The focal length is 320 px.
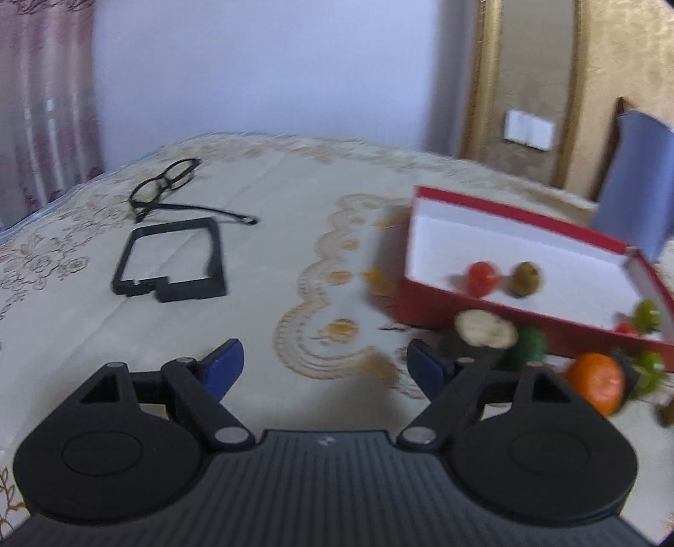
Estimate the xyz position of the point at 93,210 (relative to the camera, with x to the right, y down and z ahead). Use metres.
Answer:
(-0.306, -0.078, 0.312)

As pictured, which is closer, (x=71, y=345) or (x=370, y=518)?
(x=370, y=518)

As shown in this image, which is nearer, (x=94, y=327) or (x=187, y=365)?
(x=187, y=365)

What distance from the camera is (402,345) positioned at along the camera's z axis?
187 millimetres

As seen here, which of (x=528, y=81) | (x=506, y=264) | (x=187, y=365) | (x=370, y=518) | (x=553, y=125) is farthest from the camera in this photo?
(x=553, y=125)

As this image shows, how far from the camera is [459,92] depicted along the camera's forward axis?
2.518 ft

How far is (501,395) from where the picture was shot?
8.8cm

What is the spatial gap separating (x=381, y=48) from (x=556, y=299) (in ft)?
2.698

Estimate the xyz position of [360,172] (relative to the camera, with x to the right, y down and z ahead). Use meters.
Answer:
(0.035, -0.148, 0.456)

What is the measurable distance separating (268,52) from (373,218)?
2.431 feet

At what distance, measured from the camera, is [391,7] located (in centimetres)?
65.9

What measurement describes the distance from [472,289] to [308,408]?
0.151 meters

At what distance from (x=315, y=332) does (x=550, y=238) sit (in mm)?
296

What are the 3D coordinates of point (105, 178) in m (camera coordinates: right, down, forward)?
(-0.375, -0.153, 0.405)

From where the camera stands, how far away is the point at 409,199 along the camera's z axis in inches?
15.22

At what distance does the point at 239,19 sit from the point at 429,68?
22.45 inches

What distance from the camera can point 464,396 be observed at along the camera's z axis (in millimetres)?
76

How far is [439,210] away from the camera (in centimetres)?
33.3

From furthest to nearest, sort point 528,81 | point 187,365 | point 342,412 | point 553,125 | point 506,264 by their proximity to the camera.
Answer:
point 553,125, point 528,81, point 506,264, point 342,412, point 187,365

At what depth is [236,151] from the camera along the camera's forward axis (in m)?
0.521

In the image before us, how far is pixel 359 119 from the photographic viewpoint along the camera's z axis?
2.791ft

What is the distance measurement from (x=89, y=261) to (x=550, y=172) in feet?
3.668

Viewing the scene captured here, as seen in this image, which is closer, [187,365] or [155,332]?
[187,365]
